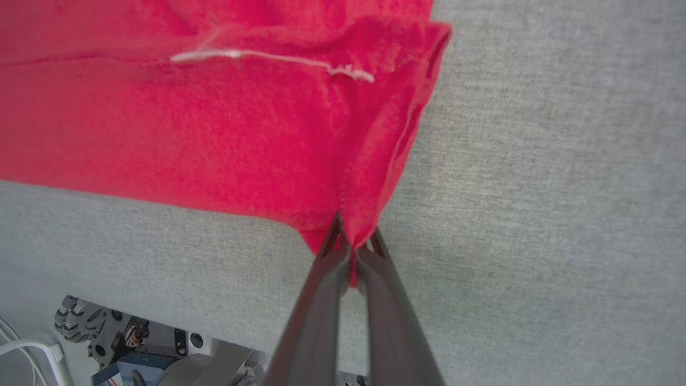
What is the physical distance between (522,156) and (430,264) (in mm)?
55

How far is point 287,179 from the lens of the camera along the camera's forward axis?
110 millimetres

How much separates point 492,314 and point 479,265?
0.087 feet

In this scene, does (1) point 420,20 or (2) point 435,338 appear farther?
(2) point 435,338

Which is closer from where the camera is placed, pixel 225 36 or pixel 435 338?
pixel 225 36

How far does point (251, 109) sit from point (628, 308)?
0.578 ft

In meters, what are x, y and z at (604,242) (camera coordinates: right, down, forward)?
(0.101, 0.019, 0.097)

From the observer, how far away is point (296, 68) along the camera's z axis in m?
0.095

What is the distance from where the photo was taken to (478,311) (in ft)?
0.379

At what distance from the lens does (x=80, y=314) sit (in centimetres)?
42.9

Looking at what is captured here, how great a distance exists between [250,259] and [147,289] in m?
0.079

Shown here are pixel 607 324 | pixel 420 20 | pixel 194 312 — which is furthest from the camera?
pixel 194 312

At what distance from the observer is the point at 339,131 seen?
0.326 feet

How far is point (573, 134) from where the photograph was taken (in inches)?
3.51

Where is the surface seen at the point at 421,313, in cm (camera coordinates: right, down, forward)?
(3.8, 5.7, 12.3)

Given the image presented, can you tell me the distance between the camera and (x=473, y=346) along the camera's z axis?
4.82 inches

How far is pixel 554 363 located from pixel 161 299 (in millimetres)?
212

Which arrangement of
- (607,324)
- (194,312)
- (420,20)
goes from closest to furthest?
(420,20) < (607,324) < (194,312)

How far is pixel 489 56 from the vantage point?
0.289 ft

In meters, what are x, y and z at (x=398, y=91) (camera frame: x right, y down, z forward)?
(0.019, -0.033, 0.086)

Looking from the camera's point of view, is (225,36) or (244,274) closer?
(225,36)

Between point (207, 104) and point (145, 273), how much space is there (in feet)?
0.357

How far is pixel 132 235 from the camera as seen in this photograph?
0.139 metres
